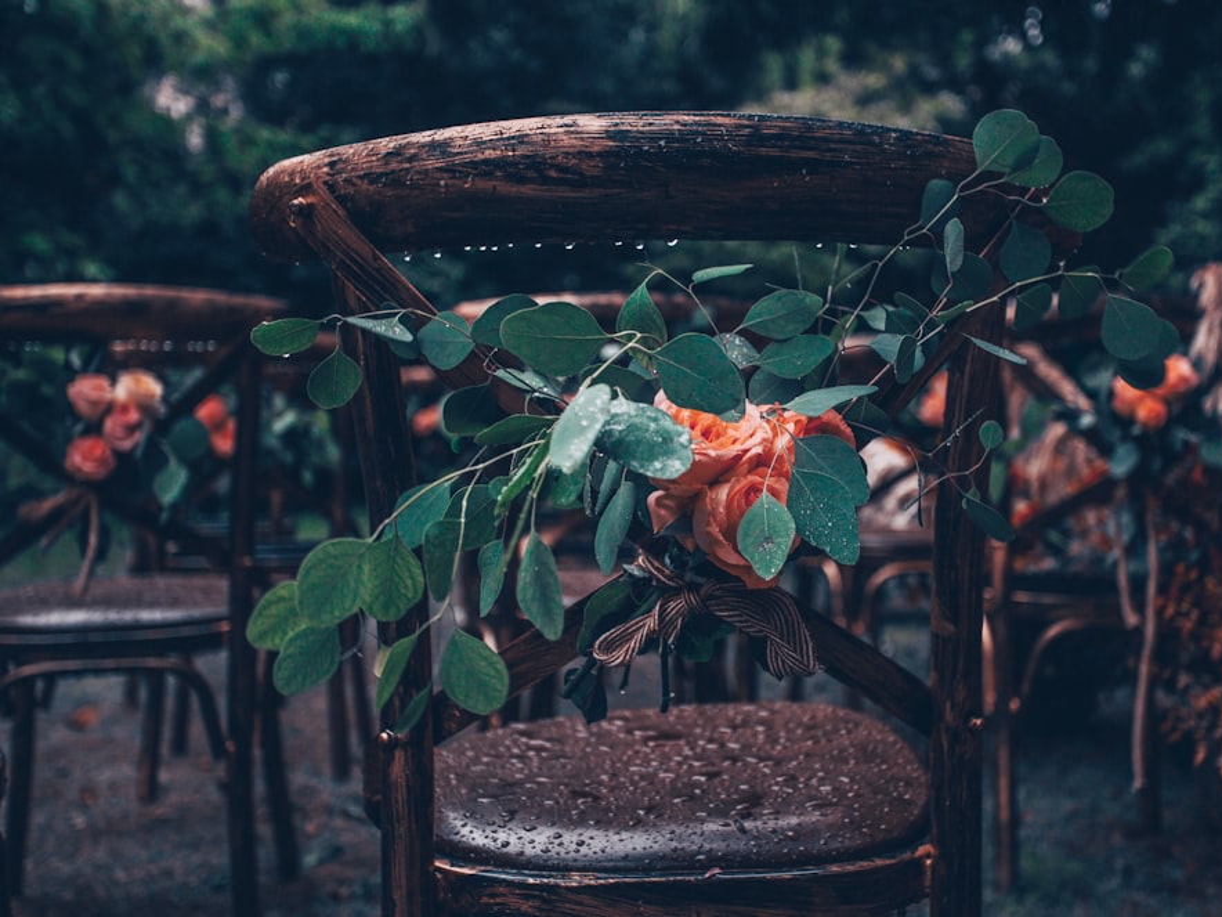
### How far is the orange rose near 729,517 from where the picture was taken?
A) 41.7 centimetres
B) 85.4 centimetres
B)

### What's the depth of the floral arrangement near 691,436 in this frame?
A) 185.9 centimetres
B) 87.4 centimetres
B)

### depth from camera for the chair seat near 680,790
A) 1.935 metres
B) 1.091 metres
B)

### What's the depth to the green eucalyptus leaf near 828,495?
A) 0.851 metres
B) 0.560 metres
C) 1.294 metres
A)

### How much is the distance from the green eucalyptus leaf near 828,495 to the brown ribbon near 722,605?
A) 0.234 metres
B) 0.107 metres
B)

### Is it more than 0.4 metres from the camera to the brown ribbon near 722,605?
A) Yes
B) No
A)

